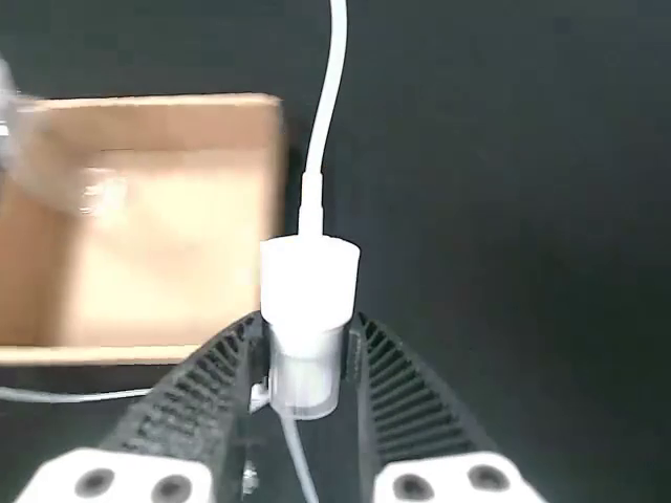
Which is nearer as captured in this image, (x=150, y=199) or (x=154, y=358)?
(x=154, y=358)

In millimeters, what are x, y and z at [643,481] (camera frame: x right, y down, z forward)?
(165, 124, 248)

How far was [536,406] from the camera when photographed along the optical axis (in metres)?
0.262

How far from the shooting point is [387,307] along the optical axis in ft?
0.921

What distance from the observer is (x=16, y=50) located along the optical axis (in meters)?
0.350

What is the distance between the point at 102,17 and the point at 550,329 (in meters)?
0.371

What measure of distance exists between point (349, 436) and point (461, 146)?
187mm

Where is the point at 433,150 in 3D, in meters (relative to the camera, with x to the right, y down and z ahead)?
(0.066, -0.060, 0.301)

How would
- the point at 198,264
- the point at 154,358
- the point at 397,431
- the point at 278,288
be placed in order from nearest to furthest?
the point at 397,431, the point at 278,288, the point at 154,358, the point at 198,264

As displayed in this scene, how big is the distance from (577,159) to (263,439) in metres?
0.248

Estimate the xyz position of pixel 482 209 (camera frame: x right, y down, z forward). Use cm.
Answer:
(9.3, -2.2, 28.9)

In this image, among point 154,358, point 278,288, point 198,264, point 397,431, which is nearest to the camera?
point 397,431

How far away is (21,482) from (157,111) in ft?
0.753

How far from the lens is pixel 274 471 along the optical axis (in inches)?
10.41

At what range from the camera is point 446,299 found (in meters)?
0.279

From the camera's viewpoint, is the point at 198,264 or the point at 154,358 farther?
the point at 198,264

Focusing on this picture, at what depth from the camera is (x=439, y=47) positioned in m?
0.318

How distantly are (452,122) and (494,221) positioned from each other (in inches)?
2.75

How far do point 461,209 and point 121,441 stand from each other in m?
0.245

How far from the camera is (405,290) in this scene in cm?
28.2

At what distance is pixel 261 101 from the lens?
26.1cm

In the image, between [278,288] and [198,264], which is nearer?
[278,288]

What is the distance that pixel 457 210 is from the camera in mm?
291
